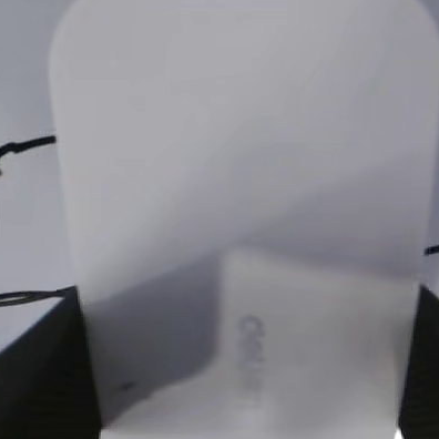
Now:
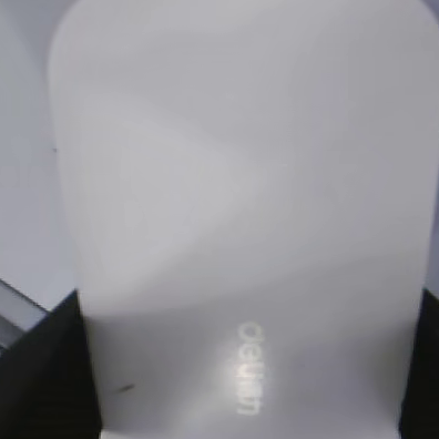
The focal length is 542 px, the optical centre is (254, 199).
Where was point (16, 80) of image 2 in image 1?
out of view
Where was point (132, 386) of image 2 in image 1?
moved
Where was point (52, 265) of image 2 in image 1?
out of view
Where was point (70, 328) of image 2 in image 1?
on the gripper
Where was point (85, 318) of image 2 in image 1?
on the gripper
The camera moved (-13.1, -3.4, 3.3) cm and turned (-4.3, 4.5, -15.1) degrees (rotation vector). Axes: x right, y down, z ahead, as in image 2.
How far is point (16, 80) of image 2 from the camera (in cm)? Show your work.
In image 1: out of view, so can't triangulate
Depth by eye ~ 12.4 cm
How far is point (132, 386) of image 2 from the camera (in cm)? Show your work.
In image 1: it moved, so can't triangulate
Depth by eye ~ 10.3 cm
